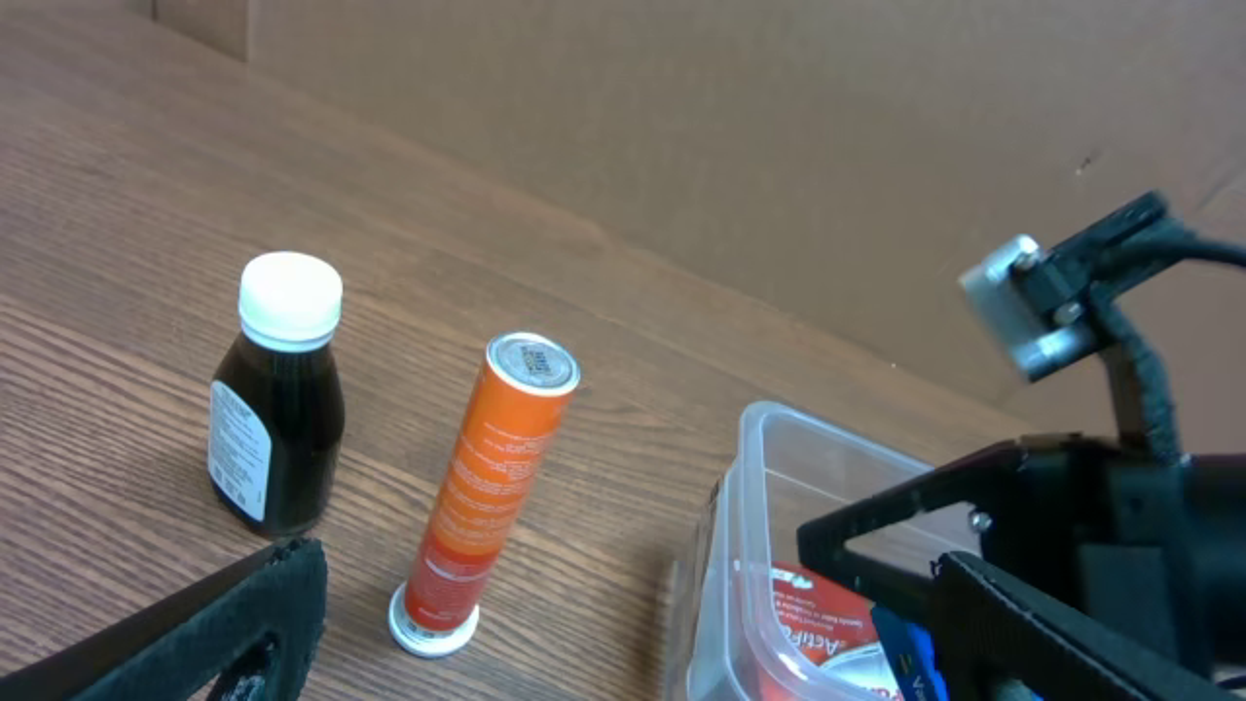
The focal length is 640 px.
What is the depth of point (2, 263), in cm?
30.6
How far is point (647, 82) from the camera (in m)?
0.541
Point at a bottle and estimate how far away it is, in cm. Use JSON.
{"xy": [279, 411], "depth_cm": 21.5}
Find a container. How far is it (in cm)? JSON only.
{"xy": [806, 468], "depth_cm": 28.2}
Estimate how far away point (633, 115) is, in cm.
55.6
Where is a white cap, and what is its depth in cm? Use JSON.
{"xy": [293, 283], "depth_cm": 20.5}
